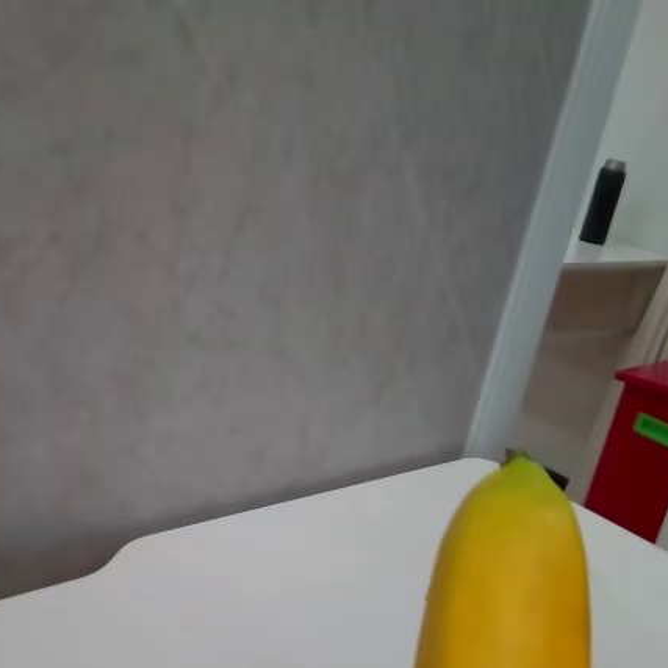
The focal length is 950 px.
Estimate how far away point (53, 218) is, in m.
0.470
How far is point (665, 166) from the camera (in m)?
1.759
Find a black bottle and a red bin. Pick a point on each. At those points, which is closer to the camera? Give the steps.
Black bottle: at (604, 202), depth ≈ 179.5 cm
Red bin: at (657, 438), depth ≈ 161.5 cm
Comparison: 161.5 < 179.5
Closer to the camera: red bin
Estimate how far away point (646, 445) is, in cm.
163.4
